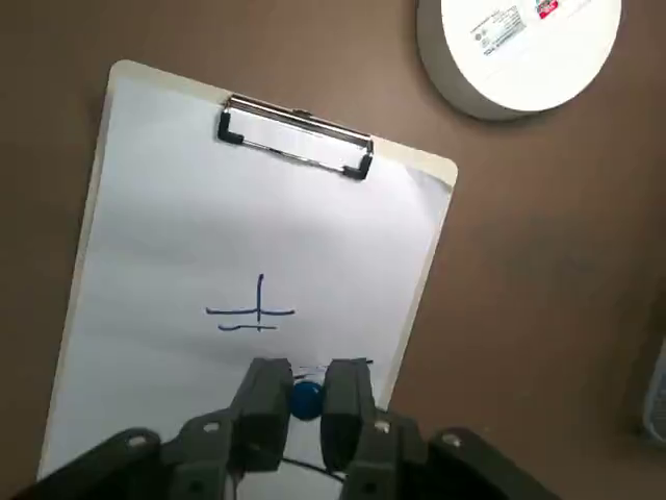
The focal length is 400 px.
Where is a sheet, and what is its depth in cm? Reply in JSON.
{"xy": [255, 313], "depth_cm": 26.6}
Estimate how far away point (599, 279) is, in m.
0.313
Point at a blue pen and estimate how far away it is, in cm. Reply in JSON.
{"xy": [306, 398], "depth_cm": 13.2}
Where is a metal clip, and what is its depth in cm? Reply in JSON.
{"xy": [296, 138], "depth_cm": 24.8}
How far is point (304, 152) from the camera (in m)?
0.250
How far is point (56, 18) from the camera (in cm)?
21.9
